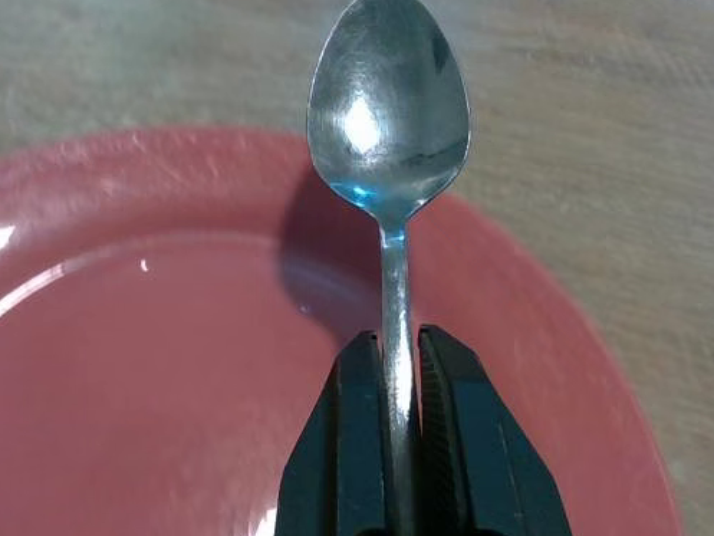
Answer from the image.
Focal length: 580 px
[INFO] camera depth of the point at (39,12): 24.0cm
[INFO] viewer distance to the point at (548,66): 28.5cm
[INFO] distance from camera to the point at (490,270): 15.8cm
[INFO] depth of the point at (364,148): 12.9cm
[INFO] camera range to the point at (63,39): 23.1cm
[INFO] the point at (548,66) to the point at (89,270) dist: 23.2cm
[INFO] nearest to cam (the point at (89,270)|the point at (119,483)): The point at (119,483)
